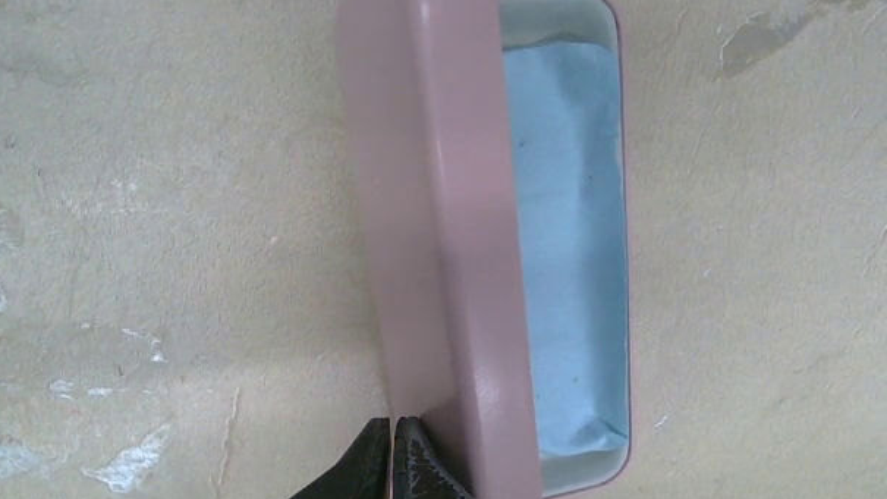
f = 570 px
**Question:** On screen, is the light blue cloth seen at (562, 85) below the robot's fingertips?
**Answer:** No.

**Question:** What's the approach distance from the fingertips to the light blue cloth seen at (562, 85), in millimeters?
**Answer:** 90 mm.

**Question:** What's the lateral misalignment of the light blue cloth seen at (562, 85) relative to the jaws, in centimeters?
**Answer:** 5.0 cm right.

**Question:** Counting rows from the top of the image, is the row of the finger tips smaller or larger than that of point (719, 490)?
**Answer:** Smaller.

